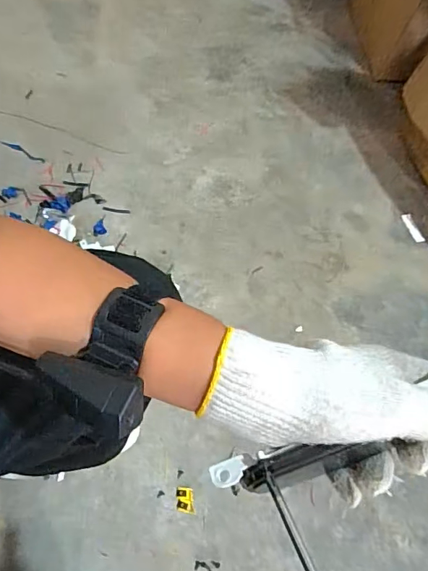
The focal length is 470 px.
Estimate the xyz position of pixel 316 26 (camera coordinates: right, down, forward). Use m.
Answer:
(0.233, -0.653, 1.360)

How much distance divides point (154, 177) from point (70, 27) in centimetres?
52.0

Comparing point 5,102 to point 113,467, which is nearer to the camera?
point 113,467

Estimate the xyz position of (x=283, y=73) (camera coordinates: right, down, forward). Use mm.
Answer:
(144, -511, 1275)

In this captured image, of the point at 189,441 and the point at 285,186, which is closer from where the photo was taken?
the point at 189,441

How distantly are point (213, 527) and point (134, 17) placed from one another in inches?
47.65

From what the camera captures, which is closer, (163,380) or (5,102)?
(163,380)

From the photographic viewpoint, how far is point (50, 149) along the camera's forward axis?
40.41 inches

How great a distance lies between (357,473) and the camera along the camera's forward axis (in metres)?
0.321

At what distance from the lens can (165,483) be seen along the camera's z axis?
2.482 ft

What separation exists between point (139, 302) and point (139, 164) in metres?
0.824

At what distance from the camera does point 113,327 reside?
282 mm

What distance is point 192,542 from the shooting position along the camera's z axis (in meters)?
0.721

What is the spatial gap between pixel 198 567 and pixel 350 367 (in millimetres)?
590

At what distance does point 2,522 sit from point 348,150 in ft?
3.527

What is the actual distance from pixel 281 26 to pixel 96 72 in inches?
19.93

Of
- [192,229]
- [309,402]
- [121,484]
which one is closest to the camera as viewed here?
[309,402]

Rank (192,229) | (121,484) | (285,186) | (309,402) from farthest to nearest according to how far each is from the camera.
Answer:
(285,186) → (192,229) → (121,484) → (309,402)

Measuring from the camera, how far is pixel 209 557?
71.5 centimetres

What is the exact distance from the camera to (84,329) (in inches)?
11.42

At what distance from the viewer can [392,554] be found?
2.612ft

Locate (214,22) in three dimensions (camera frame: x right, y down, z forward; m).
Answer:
(-0.024, -0.670, 1.310)

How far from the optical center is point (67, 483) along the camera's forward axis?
71.4cm
